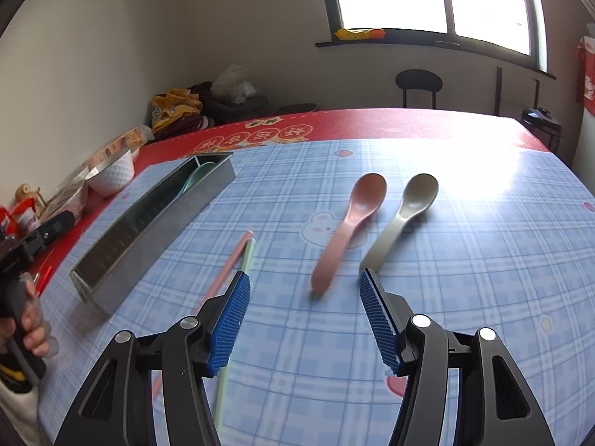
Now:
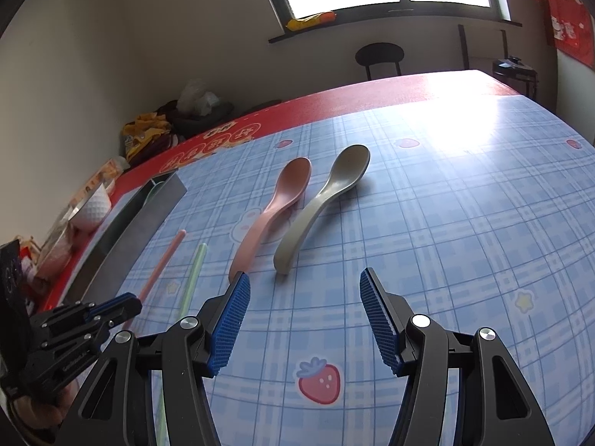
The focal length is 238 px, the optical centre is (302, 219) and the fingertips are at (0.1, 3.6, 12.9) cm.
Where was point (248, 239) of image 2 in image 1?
[336, 243]
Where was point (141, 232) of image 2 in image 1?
[186, 211]
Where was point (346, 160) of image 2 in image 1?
[417, 185]
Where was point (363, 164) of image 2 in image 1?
[433, 192]
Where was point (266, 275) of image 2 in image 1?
[349, 280]
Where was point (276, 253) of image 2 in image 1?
[363, 261]
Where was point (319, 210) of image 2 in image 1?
[401, 228]
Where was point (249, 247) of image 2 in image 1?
[338, 251]
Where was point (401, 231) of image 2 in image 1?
[464, 258]
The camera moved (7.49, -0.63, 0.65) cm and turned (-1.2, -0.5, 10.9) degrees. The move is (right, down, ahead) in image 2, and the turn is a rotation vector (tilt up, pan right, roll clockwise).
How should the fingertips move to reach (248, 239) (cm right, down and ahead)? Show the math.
Same point in image 1: (336, 243)
Lens distortion: small
Without the rotation = (336, 243) rotated by (1.2, 0.5, -10.9) degrees = (342, 231)
Shift in x = 342 − 248 = 94 px
Pixels from centre = 342 − 302 = 40 px
Depth = (focal length × move right − pixels from centre × move ahead) ÷ shift = (238 × 7.49 − 40 × 0.65) ÷ 94 = (1782.62 − 26) ÷ 94 = 1756.62 ÷ 94 = 18.7 cm
Right of the camera = (x − centre x) × depth ÷ focal length = (248 − 302) × 18.7 ÷ 238 = -4.2 cm
Down from the camera = (y − centre y) × depth ÷ focal length = (239 − 219) × 18.7 ÷ 238 = 1.6 cm
Offset = (right, down, depth) − fingertips = (-4.2, 1.6, 18.7) − (0.1, 3.6, 12.9) = (-4.3, -2.0, 5.8) cm
Is that point where the fingertips would close? no
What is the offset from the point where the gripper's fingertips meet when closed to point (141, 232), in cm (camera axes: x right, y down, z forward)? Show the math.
Same point in image 1: (186, 211)
Lens distortion: too large to triangulate
Depth ≈ 26.8 cm
Right of the camera ≈ -21.8 cm
Down from the camera ≈ 1.7 cm
Offset = (right, down, depth) − fingertips = (-21.8, 1.7, 26.8) − (0.1, 3.6, 12.9) = (-21.9, -1.9, 13.9) cm
Is that point where the fingertips would close? no
